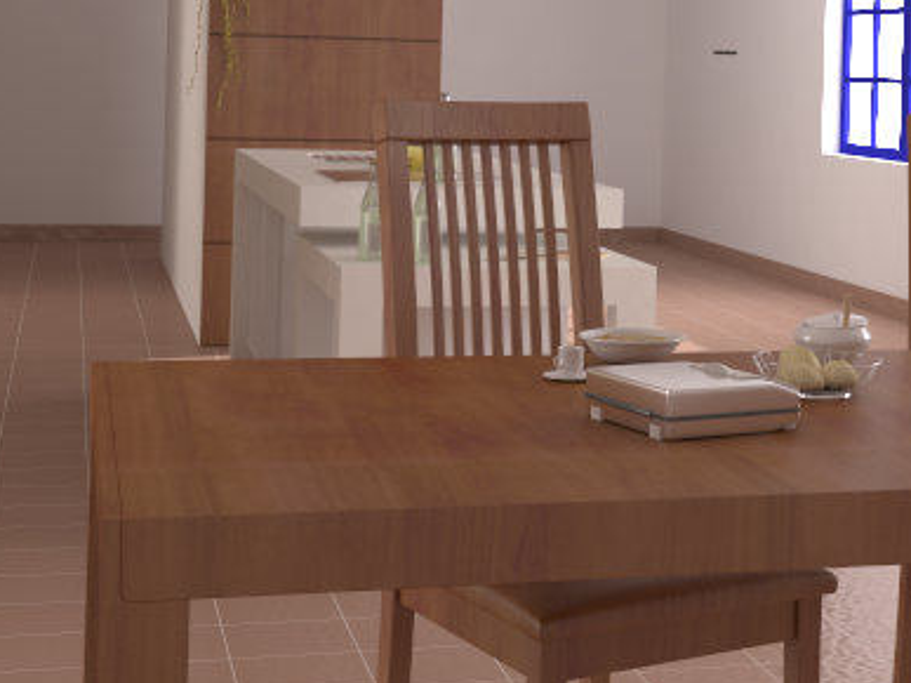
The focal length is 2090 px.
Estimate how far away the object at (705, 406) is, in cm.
221.3
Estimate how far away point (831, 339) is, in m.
2.529
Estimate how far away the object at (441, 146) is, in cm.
548.9
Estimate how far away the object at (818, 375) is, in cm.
243.1
